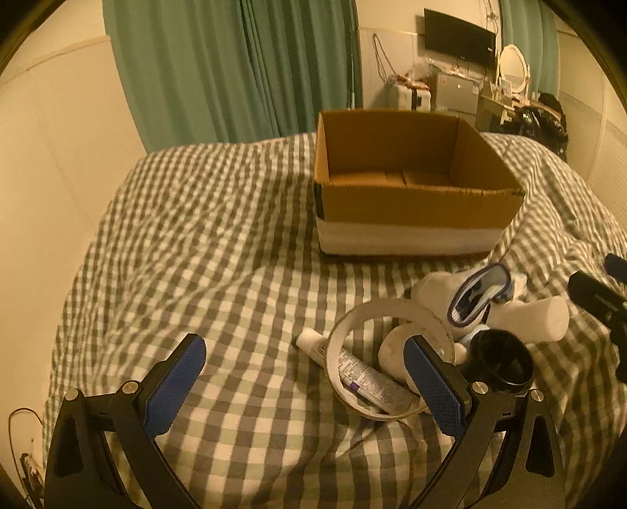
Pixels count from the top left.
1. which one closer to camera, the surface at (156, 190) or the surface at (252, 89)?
The surface at (156, 190)
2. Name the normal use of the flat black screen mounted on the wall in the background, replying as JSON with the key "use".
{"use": "watching video or displaying images"}
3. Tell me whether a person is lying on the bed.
No, nobody is lying on the bed.
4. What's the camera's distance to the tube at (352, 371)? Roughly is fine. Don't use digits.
Seventeen centimetres
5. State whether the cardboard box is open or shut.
The cardboard box is open.
